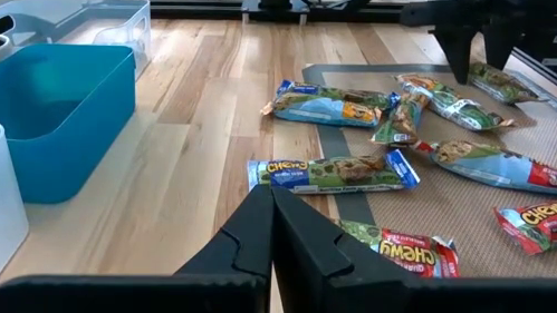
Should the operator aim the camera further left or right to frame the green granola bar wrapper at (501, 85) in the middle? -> right
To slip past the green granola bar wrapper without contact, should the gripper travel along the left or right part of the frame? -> left
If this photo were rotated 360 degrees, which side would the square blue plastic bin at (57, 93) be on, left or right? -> left
